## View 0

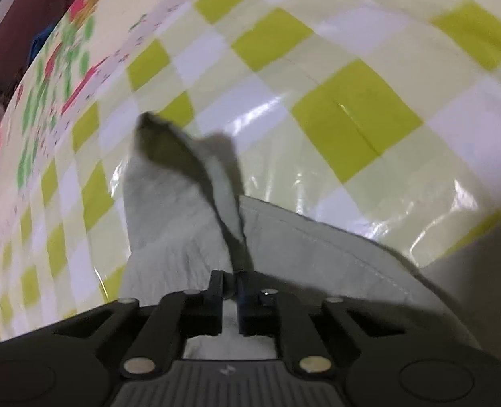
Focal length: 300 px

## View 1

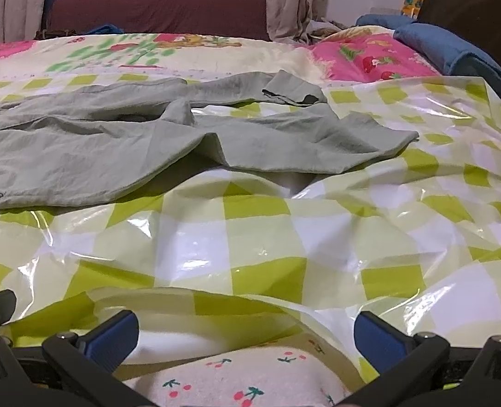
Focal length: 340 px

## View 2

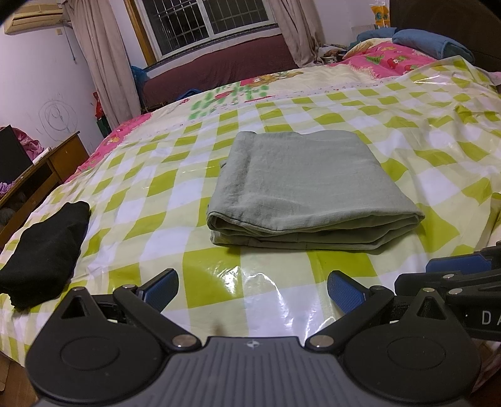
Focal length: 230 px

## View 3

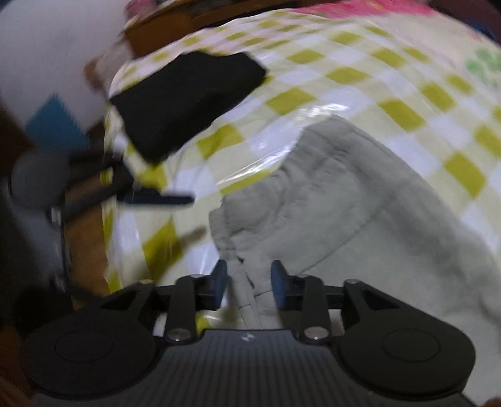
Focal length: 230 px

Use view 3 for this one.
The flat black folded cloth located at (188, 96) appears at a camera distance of 27.7 centimetres.
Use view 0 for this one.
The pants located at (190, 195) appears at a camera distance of 15.2 centimetres.
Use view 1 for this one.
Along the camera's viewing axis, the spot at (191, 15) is 187.2 centimetres out.
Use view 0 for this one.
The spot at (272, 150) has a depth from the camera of 14.9 centimetres.
